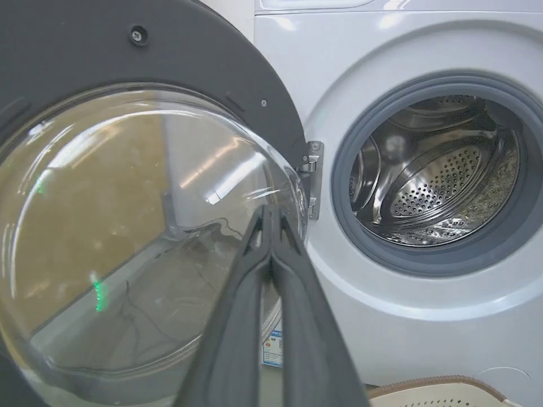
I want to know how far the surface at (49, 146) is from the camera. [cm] Approx. 19.4 centimeters
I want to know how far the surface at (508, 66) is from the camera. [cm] Approx. 34.7 centimeters
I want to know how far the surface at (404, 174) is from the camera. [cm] Approx. 77.7 centimeters
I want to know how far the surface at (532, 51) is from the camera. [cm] Approx. 33.2 centimeters
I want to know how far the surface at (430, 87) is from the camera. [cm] Approx. 37.9 centimeters
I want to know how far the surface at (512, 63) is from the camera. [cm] Approx. 34.4 centimeters
